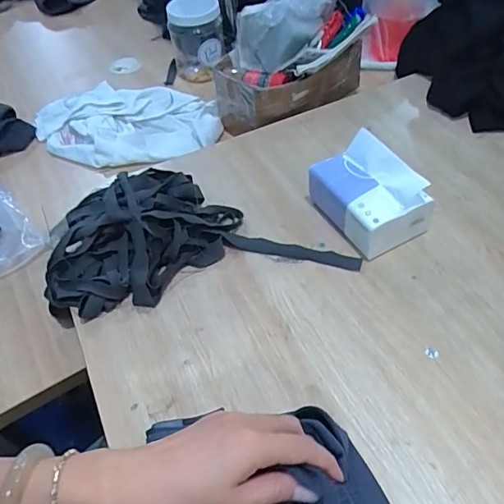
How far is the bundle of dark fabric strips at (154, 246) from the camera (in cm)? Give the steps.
Opposite edges: (62, 323), (238, 209)
True size: about 23.6 cm
Size in pixels = sqrt((238 - 62)^2 + (323 - 209)^2) = 210 px
Focal length: about 470 px
Depth = focal length * true size / size in pixels = 470 * 23.6 / 210 = 52.8 cm
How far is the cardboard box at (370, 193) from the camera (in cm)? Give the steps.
Opposite edges: (335, 155), (412, 239)
True size: about 12.9 cm
Size in pixels = sqrt((412 - 335)^2 + (239 - 155)^2) = 114 px
Depth = focal length * true size / size in pixels = 470 * 12.9 / 114 = 53.2 cm
